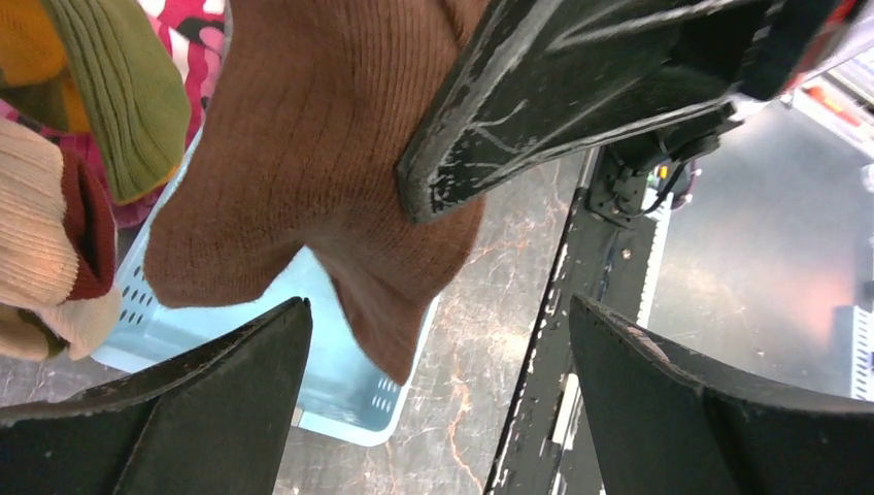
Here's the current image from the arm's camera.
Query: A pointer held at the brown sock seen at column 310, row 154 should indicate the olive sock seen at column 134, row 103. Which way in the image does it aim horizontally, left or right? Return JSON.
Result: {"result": "left"}
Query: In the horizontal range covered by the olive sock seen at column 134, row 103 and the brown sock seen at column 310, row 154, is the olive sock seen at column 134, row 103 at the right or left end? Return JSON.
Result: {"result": "left"}
